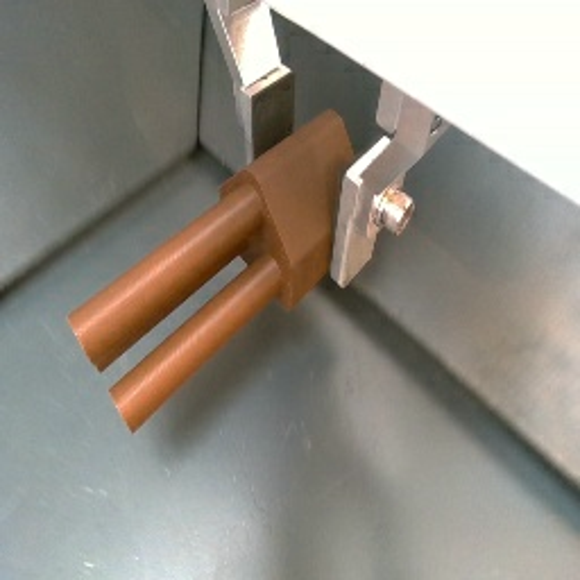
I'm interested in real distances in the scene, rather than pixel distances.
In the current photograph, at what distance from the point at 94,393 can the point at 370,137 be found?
0.483 ft

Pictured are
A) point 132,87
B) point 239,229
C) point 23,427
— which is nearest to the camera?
point 239,229

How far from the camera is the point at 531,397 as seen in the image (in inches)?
5.31

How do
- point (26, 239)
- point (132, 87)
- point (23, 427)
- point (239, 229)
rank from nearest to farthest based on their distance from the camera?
point (239, 229) < point (23, 427) < point (26, 239) < point (132, 87)

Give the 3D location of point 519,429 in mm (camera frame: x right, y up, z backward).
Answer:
(92, -40, -136)

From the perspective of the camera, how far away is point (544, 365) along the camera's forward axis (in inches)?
5.25

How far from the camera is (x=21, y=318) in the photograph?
160 millimetres

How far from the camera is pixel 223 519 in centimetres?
12.7

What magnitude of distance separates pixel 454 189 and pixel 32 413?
18.5cm

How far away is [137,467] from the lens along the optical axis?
13.3cm

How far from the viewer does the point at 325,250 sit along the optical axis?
0.132 meters

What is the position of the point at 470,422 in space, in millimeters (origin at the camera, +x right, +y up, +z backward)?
(79, -41, -149)

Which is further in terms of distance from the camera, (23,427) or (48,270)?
(48,270)

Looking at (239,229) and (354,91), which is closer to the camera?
(239,229)

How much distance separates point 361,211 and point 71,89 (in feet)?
0.488

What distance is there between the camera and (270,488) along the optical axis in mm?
133

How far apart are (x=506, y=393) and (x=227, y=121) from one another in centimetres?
16.9

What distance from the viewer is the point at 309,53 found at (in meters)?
0.179

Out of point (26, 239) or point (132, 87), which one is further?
point (132, 87)

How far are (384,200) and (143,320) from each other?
7.9 centimetres

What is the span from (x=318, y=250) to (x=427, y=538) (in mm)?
88

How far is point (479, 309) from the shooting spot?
14.3 cm

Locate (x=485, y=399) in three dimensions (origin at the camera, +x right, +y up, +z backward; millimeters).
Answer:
(82, -32, -142)
